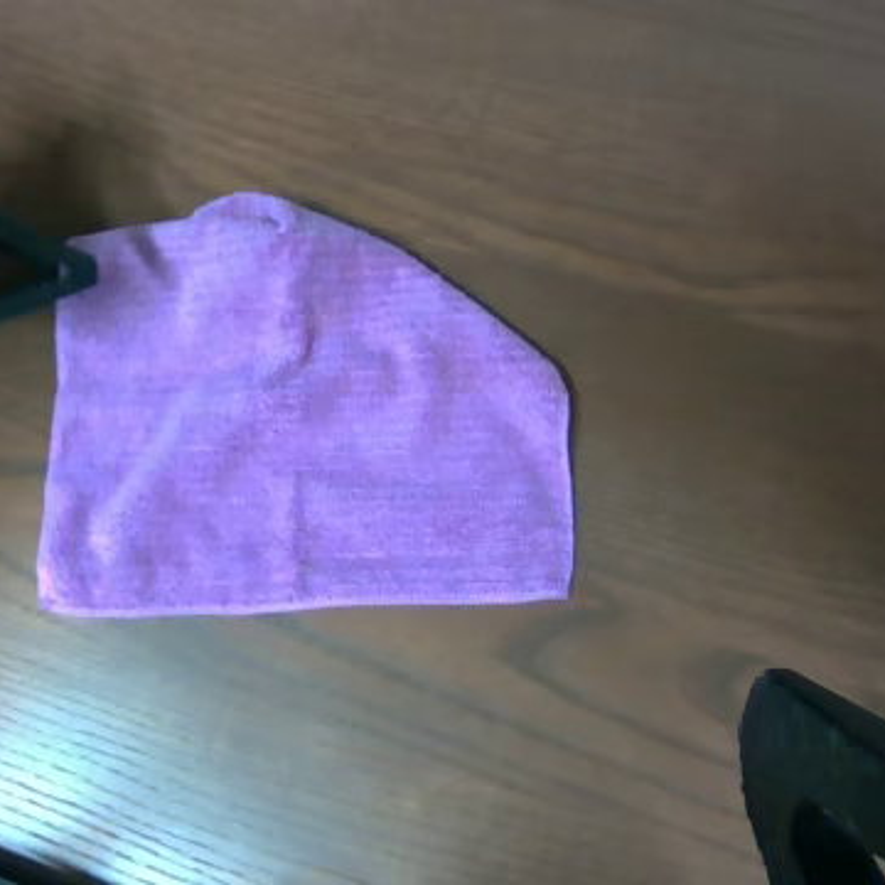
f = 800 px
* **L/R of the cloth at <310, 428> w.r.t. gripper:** left
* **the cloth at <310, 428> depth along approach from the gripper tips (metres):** 0.33
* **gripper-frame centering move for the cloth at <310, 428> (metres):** 0.02 to the left, then 0.11 down
